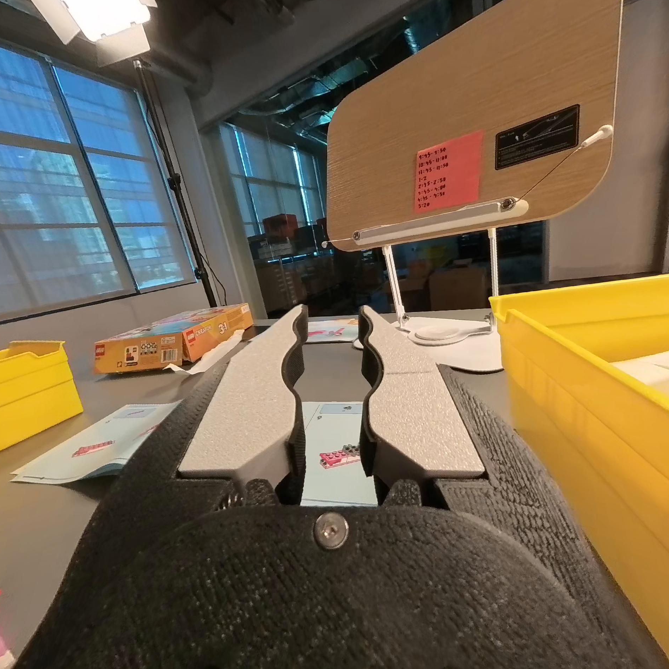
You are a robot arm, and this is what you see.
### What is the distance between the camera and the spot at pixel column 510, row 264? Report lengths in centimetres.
368.2 cm or so.

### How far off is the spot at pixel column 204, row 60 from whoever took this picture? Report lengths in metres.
The spot at pixel column 204, row 60 sits about 2.836 m away.

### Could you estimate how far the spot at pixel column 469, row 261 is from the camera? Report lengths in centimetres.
It's 347.0 cm away.

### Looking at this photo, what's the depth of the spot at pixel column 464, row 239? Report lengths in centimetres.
Approximately 399.3 cm.

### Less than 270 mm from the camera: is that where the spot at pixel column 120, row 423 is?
No

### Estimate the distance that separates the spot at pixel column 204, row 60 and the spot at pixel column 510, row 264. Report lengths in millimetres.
I get 4112 mm.

